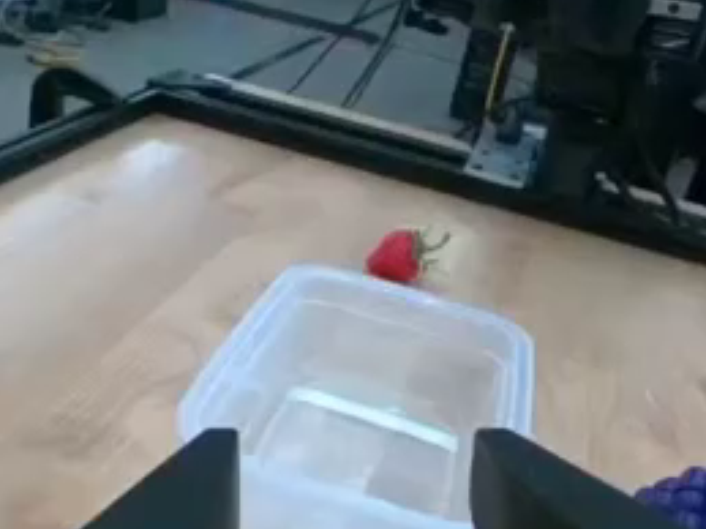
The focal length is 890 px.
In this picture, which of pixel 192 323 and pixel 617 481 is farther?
pixel 192 323

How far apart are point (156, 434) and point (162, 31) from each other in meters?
3.812

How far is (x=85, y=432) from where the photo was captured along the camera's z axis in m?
0.360

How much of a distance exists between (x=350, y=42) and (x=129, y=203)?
3.429 meters

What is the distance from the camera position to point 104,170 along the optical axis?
633 mm

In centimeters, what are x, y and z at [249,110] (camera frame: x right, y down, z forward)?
(-9.5, -13.8, 80.3)

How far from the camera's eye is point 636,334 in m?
0.567

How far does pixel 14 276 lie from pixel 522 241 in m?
0.377

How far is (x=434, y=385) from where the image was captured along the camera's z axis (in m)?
0.440

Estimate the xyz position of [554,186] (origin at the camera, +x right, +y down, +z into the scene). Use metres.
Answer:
(0.163, -0.063, 0.742)

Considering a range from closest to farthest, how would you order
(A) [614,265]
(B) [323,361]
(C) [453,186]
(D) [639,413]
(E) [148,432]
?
(E) [148,432] < (B) [323,361] < (D) [639,413] < (A) [614,265] < (C) [453,186]

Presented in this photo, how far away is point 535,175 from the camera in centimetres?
75.2

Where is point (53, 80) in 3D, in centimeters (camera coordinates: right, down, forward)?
(-25.0, -15.3, 72.7)

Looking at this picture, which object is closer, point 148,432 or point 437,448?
point 148,432

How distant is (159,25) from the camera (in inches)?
159.10

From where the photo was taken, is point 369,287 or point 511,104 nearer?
point 369,287

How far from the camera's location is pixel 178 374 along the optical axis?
0.417 meters

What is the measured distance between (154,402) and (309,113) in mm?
483

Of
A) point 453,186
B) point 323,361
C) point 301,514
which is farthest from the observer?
point 453,186

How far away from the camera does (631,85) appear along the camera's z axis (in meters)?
0.687

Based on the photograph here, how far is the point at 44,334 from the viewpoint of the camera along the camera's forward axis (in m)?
0.421

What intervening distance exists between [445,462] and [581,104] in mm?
406

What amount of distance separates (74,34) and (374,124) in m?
3.186
